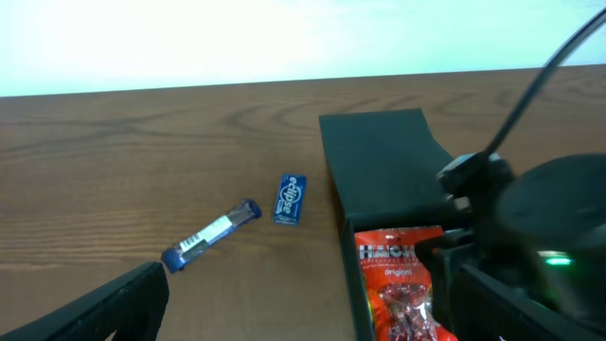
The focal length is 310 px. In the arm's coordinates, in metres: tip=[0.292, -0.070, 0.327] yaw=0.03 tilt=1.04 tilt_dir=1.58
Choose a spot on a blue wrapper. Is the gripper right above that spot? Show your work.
Blue wrapper: pixel (287, 209)
Going straight down, the gripper lands: below the picture
Offset right in the picture ≈ -0.018 m
Offset up in the picture ≈ 0.178 m
Picture right, in the arm's axes = (cos(yaw), sin(yaw)) = (cos(0.03), sin(0.03)) = (1.000, 0.030)
Picture up, in the arm's axes = (-sin(yaw), cos(yaw)) = (-0.030, 1.000)
Move = offset right × picture right + offset up × picture up = -0.018 × (1.000, 0.030) + 0.178 × (-0.030, 1.000) = (-0.023, 0.177) m
New position = tip + move = (0.292, -0.070) + (-0.023, 0.177) = (0.269, 0.107) m
Length of the move = √((-0.023)² + 0.177²) = 0.178 m
Lined up (within 0.02 m)? 0.178 ≥ 0.02, so no
